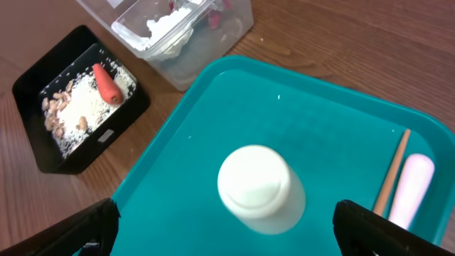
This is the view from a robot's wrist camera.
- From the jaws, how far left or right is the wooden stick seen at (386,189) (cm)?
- right: 15.0 cm
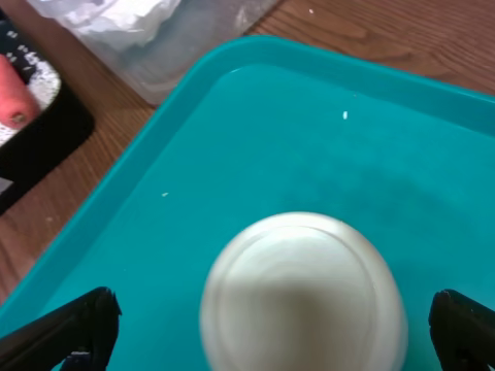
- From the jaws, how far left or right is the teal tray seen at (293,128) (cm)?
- right: 1.2 cm
